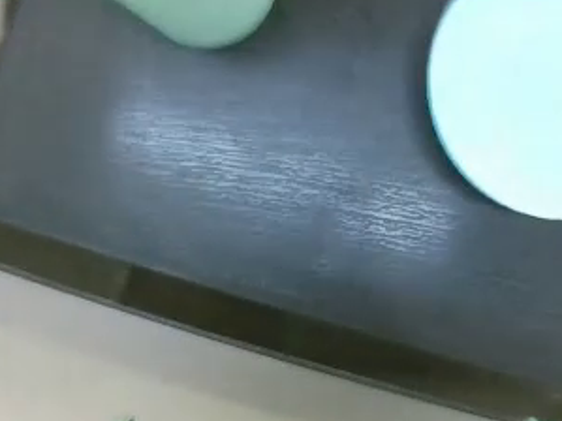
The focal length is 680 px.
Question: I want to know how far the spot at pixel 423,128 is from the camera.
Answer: 32.7 cm

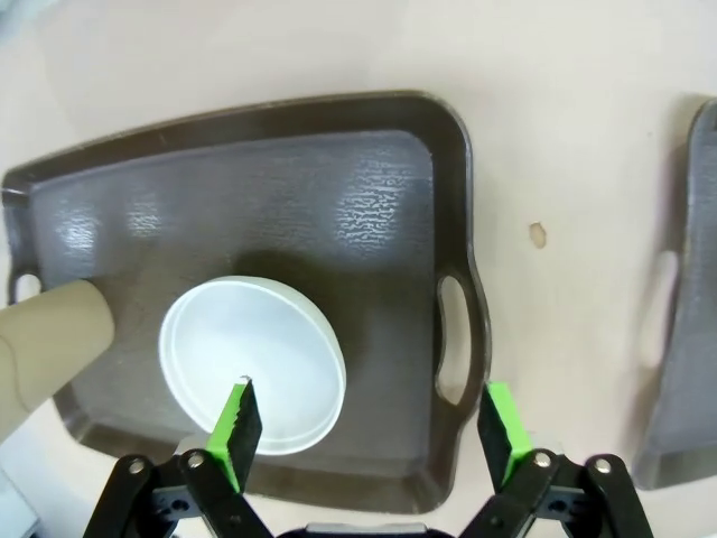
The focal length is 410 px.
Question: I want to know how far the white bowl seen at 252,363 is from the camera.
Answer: 27.0 cm

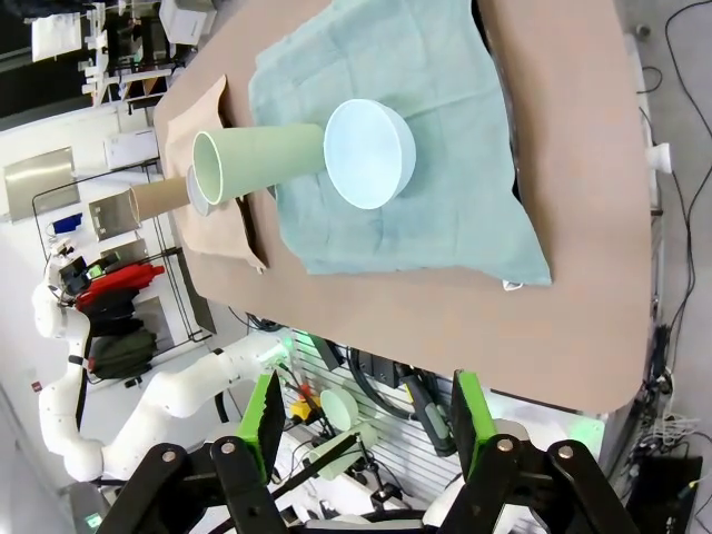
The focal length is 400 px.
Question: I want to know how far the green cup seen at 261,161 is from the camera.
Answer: 42.8 cm

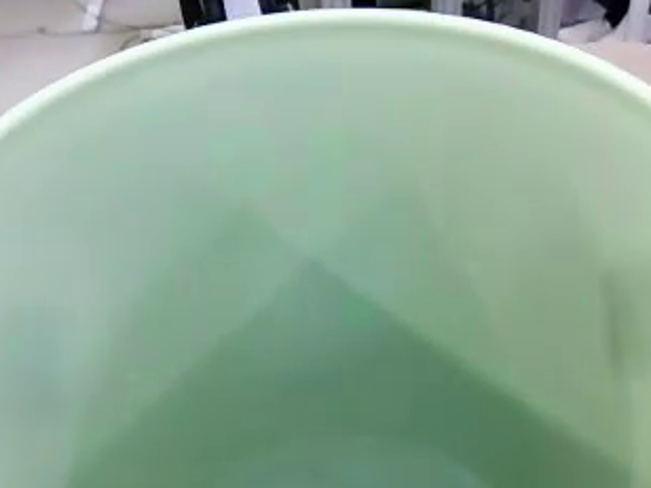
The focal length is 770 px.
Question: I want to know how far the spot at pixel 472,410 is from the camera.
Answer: 12.8 cm

